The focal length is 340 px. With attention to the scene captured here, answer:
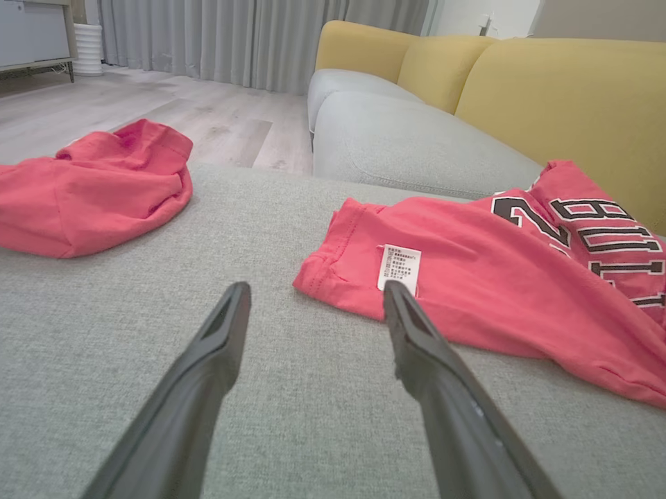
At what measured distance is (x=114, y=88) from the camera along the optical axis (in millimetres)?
2360

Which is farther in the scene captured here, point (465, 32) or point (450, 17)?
point (450, 17)

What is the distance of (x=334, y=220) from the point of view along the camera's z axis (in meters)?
0.265

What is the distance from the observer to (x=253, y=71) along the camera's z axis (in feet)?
10.970

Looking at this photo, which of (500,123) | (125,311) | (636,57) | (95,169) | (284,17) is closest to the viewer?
(125,311)

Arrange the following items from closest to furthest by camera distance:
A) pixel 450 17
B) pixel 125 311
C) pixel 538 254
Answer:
pixel 125 311 → pixel 538 254 → pixel 450 17

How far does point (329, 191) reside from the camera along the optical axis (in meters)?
0.386

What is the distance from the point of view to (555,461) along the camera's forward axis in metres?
0.163

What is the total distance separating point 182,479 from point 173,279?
0.176 meters

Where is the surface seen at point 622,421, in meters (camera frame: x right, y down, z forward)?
(0.164, 0.097, 0.188)

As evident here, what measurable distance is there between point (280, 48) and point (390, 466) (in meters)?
3.754

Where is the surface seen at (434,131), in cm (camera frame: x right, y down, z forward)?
(25.9, -30.2, 89.1)

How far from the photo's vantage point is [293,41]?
324.4 centimetres

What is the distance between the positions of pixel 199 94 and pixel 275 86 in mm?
1002

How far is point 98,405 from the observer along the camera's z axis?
14.3cm

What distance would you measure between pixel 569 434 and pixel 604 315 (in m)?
0.103

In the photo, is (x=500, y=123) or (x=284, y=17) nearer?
(x=500, y=123)

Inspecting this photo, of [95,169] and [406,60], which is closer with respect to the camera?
[95,169]

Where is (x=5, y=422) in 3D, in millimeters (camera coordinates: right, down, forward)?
(-141, 74, 129)

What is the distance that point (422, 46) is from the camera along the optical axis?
217.1 cm

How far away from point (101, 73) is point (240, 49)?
1243mm

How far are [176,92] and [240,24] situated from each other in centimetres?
108.8

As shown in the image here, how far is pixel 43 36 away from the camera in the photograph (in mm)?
1935
